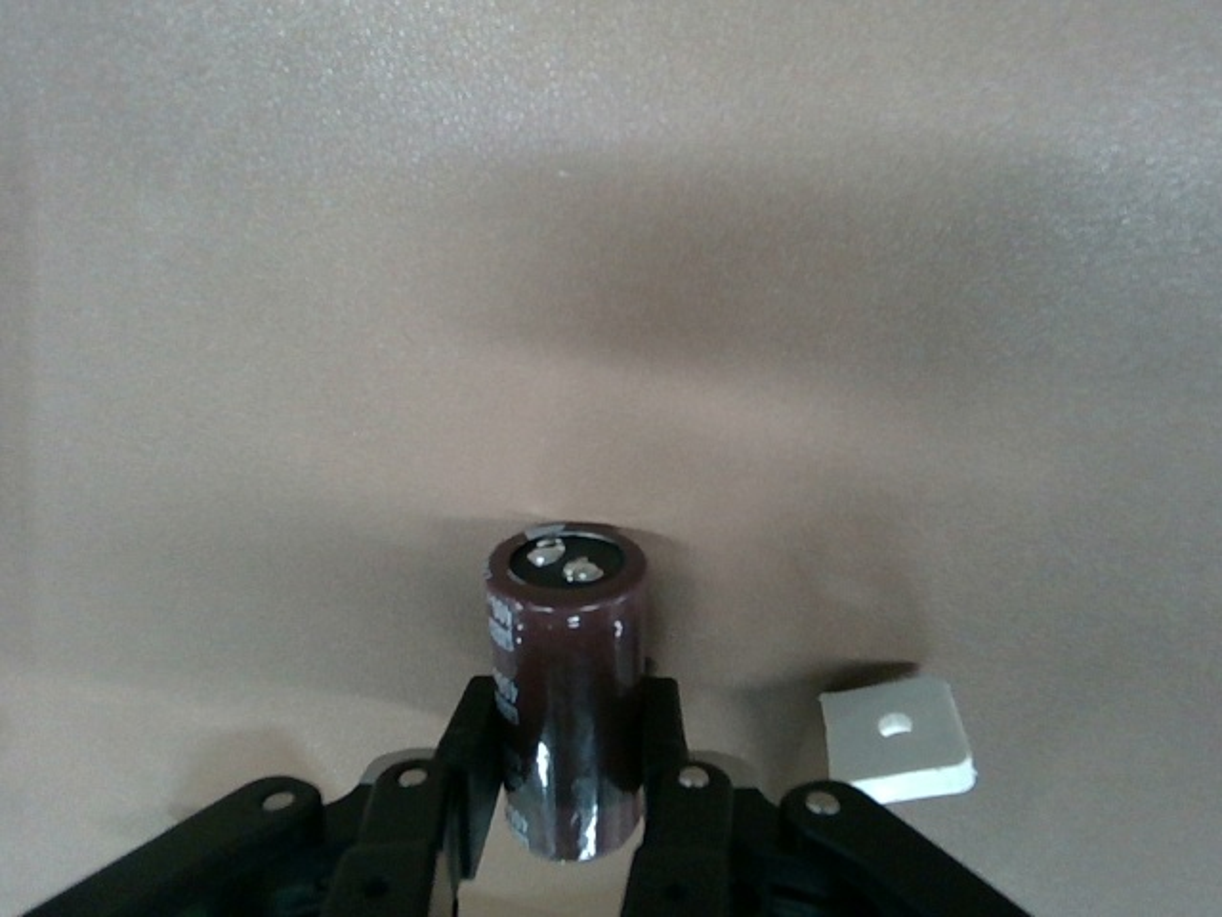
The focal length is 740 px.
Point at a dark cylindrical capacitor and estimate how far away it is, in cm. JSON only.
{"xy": [566, 581], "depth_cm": 13.1}
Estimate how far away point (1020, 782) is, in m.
0.164
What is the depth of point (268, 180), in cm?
12.8
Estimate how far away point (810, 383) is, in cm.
13.3
